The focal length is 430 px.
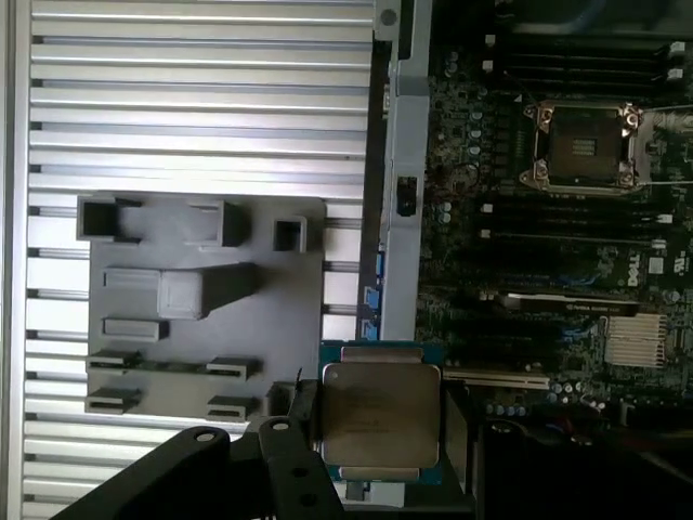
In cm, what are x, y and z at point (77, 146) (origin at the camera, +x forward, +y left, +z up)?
(40.0, 25.5, 11.2)

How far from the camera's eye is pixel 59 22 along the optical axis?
0.396 metres

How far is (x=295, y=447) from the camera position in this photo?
0.101m

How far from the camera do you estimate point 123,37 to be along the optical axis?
393 mm

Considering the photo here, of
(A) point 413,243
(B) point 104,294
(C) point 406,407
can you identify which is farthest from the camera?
(B) point 104,294

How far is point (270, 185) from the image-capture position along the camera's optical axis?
0.390 metres

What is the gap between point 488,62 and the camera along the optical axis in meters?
0.340

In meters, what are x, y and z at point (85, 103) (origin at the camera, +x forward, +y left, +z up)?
(0.397, 0.247, 0.152)

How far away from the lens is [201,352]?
39.4cm

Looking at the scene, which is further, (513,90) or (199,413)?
(199,413)

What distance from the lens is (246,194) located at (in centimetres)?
39.0

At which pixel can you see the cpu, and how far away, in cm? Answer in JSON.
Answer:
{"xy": [379, 412], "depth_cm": 15.5}

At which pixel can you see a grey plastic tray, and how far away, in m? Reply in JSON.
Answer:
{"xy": [293, 282], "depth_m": 0.388}

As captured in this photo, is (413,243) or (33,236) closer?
(413,243)

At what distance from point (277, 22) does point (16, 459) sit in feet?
1.593

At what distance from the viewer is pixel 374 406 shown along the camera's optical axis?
15.5cm

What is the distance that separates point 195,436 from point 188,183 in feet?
1.093

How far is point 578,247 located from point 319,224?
0.223 metres

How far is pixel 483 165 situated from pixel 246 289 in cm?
22.8
